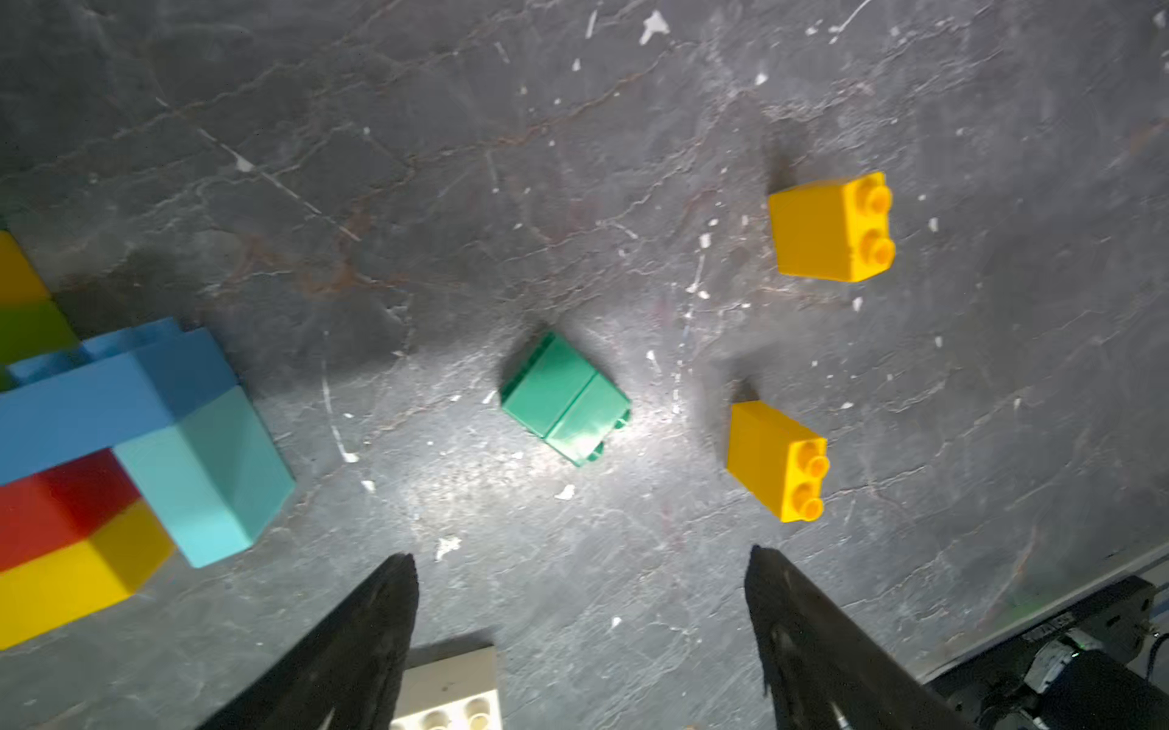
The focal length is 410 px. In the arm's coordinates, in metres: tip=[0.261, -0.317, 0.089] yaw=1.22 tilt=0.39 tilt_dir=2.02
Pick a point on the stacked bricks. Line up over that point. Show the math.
Stacked bricks: at (127, 405)
Going straight down, the gripper lands at: (534, 446)
Gap right in the picture ≈ -0.106 m
Gap up in the picture ≈ 0.036 m
Picture right, in the arm's axes = (cos(yaw), sin(yaw)) = (cos(1.22), sin(1.22)) = (0.344, 0.939)
Picture up, in the arm's axes = (-sin(yaw), cos(yaw)) = (-0.939, 0.344)
Move = gap right × picture right + gap up × picture up = -0.106 × (0.344, 0.939) + 0.036 × (-0.939, 0.344) = (-0.070, -0.087) m
Goal = tip + move = (0.261, -0.317) + (-0.070, -0.087) = (0.191, -0.404) m
Distance to move = √((-0.070)² + (-0.087)²) = 0.112 m
Already lined up (within 0.02 m)? 0.112 ≥ 0.02, so no
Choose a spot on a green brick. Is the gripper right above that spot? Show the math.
Green brick: at (566, 398)
Going straight down, the gripper lands at: (534, 446)
Gap right in the picture ≈ 0.009 m
Gap up in the picture ≈ 0.024 m
Picture right, in the arm's axes = (cos(yaw), sin(yaw)) = (cos(1.22), sin(1.22)) = (0.344, 0.939)
Picture up, in the arm's axes = (-sin(yaw), cos(yaw)) = (-0.939, 0.344)
Move = gap right × picture right + gap up × picture up = 0.009 × (0.344, 0.939) + 0.024 × (-0.939, 0.344) = (-0.019, 0.017) m
Goal = tip + move = (0.261, -0.317) + (-0.019, 0.017) = (0.242, -0.300) m
Distance to move = √((-0.019)² + 0.017²) = 0.025 m
Lined up (within 0.02 m)? 0.025 ≥ 0.02, so no
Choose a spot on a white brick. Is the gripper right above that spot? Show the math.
White brick: at (453, 692)
Going straight down, the gripper lands at: (534, 446)
Gap right in the picture ≈ -0.038 m
Gap up in the picture ≈ -0.089 m
Picture right, in the arm's axes = (cos(yaw), sin(yaw)) = (cos(1.22), sin(1.22)) = (0.344, 0.939)
Picture up, in the arm's axes = (-sin(yaw), cos(yaw)) = (-0.939, 0.344)
Move = gap right × picture right + gap up × picture up = -0.038 × (0.344, 0.939) + (-0.089) × (-0.939, 0.344) = (0.070, -0.066) m
Goal = tip + move = (0.261, -0.317) + (0.070, -0.066) = (0.331, -0.383) m
Distance to move = √(0.070² + (-0.066)²) = 0.096 m
Lined up (within 0.02 m)? 0.096 ≥ 0.02, so no
